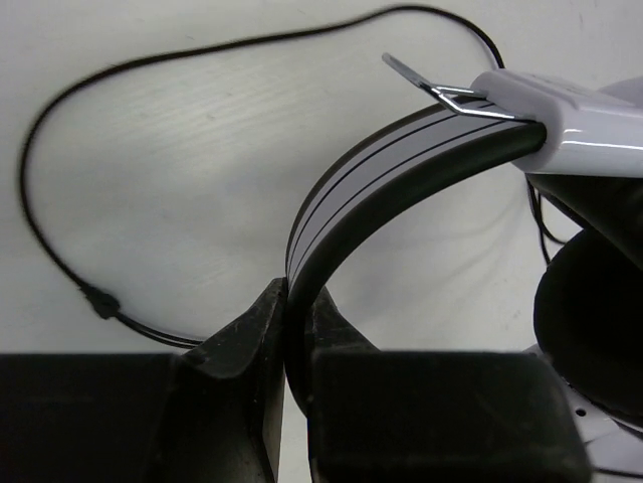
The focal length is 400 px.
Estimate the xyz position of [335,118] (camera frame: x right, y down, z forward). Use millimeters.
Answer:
(16, -96, 298)

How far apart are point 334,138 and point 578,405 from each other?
22.4cm

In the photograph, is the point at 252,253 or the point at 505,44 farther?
the point at 505,44

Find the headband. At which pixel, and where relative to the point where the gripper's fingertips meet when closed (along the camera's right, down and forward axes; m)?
(372, 171), offset (0.021, -0.037, -0.042)

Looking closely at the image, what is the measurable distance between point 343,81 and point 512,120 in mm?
218

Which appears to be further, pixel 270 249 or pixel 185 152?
pixel 270 249

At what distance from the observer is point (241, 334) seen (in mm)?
91

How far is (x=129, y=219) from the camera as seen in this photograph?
25.8cm

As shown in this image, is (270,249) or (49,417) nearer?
(49,417)

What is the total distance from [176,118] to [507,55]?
291mm

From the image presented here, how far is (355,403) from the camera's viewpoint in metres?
0.03

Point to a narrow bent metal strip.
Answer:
(442, 91)

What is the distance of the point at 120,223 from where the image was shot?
0.26m

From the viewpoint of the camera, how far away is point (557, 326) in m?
0.17

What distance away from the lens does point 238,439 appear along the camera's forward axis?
60 millimetres

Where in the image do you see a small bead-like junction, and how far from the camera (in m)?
[100, 302], 0.259 m

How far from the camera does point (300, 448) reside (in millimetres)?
352

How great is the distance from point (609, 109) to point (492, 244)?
1.041ft

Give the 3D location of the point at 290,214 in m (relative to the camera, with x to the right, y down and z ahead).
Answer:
(-0.018, -0.023, 0.302)

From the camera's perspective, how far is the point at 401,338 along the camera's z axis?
0.37 meters

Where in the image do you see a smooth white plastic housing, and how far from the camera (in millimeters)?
(563,121), 90 millimeters
